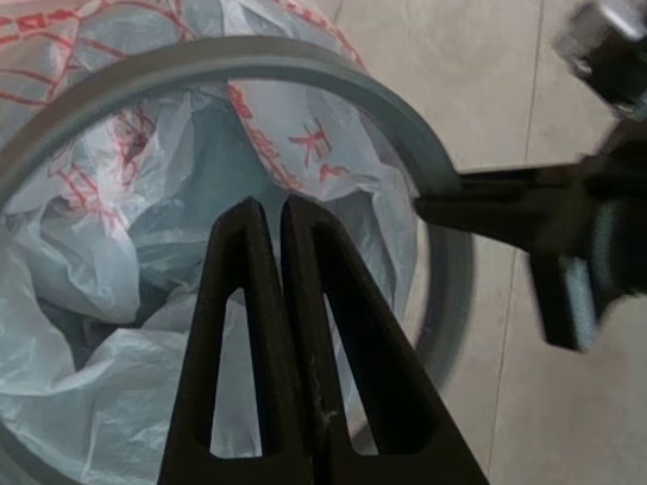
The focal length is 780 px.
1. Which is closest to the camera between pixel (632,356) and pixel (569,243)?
Pixel (569,243).
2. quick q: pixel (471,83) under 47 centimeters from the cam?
No.
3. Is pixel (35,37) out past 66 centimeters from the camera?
No.
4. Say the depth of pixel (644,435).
Approx. 103.8 centimeters.
